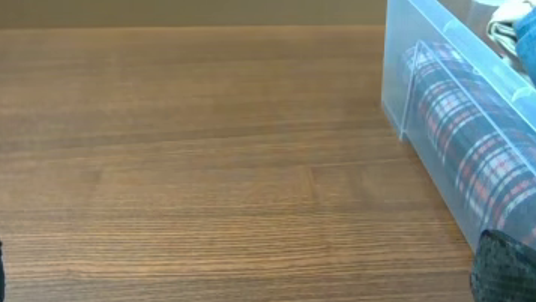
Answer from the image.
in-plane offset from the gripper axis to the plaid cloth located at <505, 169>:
right: 5.7 in, down: 3.4 in
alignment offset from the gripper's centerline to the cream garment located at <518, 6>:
right: 7.6 in, down: 1.2 in
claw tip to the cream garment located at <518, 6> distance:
12.8 in
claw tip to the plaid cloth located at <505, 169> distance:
8.8 in
